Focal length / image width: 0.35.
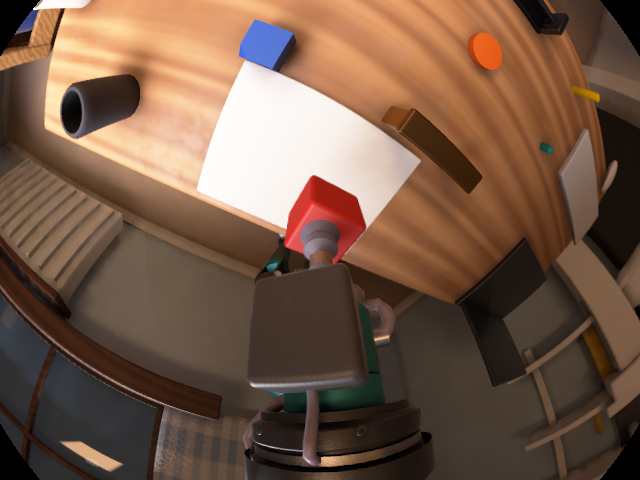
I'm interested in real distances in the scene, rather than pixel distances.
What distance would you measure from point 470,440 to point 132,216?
2427 millimetres

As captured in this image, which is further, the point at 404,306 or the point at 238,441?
the point at 404,306

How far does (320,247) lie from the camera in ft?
0.399

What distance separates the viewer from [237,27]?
0.147 meters

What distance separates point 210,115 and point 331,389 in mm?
278

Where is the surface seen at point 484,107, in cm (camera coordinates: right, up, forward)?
(21.6, 17.4, 19.8)

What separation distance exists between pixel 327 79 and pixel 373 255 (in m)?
0.263

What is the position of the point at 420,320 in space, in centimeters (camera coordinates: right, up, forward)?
(73.9, -59.2, 144.7)

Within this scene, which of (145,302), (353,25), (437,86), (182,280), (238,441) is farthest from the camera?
(182,280)

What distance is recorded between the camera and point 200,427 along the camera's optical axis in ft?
1.681

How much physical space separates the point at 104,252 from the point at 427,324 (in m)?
2.114

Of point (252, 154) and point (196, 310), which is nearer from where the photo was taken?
point (252, 154)

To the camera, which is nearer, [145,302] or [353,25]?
[353,25]

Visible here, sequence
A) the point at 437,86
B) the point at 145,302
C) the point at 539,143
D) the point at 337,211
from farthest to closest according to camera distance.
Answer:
the point at 145,302
the point at 539,143
the point at 437,86
the point at 337,211

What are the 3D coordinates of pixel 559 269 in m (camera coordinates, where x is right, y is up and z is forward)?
(1.069, -0.132, 0.568)

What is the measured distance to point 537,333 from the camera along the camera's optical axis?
65.6 cm

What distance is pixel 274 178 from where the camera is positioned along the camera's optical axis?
262mm

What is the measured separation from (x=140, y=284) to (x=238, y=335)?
1.951ft

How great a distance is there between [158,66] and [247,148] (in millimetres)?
169

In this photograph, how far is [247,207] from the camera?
0.286 metres

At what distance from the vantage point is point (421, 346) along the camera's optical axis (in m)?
1.329

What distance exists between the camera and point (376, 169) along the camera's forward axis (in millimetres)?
257

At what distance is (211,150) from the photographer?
23.3 cm
